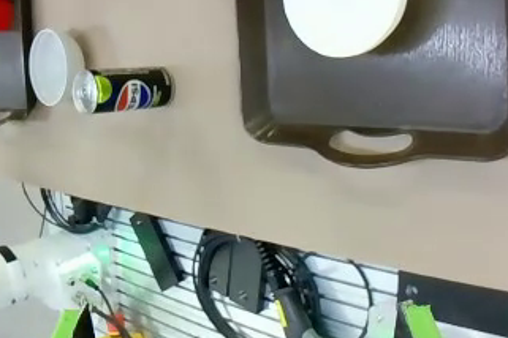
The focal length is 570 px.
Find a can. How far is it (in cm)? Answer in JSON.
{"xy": [114, 90], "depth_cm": 62.9}
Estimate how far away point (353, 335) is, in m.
0.75
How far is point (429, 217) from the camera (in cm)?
49.4
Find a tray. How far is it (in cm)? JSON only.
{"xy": [439, 86], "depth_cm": 46.8}
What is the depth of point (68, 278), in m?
1.10
